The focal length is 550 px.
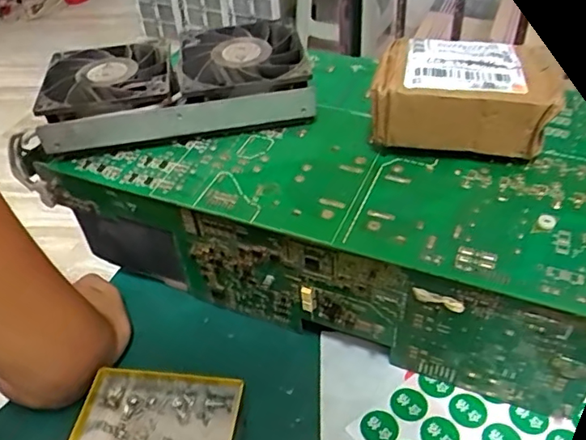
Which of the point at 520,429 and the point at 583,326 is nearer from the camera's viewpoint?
the point at 583,326

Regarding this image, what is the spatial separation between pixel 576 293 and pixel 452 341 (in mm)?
83

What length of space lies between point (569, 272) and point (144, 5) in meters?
2.668

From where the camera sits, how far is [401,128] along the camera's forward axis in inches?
14.04

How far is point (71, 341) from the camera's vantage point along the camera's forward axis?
33.7cm

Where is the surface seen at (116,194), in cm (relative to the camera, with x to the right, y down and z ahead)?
(-12.3, -1.8, 38.5)

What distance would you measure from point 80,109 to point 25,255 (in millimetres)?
122

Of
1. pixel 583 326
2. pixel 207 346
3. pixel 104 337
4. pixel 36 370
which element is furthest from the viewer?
pixel 207 346

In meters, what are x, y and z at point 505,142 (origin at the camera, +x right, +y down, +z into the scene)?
(0.136, -0.049, 0.352)

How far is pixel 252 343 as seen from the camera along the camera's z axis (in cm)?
41.5

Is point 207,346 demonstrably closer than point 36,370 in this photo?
No

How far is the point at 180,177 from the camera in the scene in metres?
0.377

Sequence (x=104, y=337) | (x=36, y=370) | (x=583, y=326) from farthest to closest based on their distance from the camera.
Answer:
(x=104, y=337)
(x=36, y=370)
(x=583, y=326)

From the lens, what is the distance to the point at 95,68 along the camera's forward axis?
40.5 cm

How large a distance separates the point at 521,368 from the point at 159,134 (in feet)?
0.939

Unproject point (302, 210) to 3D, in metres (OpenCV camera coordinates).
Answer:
(0.006, -0.006, 0.348)

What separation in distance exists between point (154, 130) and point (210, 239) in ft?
0.291

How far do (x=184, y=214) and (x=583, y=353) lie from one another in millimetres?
254

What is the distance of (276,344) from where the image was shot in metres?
0.416

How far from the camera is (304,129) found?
409 millimetres

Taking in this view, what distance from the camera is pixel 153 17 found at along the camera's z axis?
2.713 metres

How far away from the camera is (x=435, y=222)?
0.331 m
